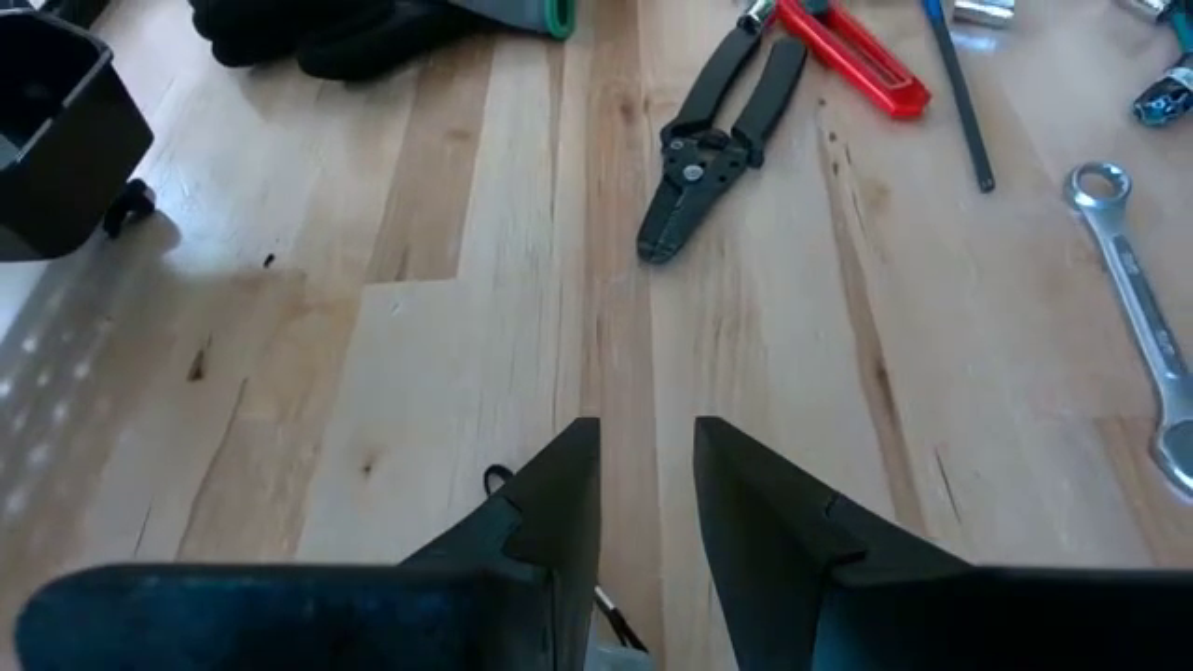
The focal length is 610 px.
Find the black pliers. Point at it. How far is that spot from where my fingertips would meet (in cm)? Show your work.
Where the fingertips would meet: at (656, 445), depth ≈ 11.0 cm
Black pliers: at (705, 155), depth ≈ 28.7 cm
Ahead = object depth - fingertip depth = 28.7 - 11.0 = 17.7 cm
Right of the fingertips ≈ 4.0 cm
Down from the fingertips ≈ -10.7 cm
Straight-line distance = sqrt(ahead^2 + right^2 + down^2) = sqrt(17.7^2 + 4.0^2 + (-10.7)^2) = 21.1 cm
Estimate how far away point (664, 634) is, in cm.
18.8
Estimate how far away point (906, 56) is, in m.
0.314
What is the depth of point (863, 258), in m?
0.252
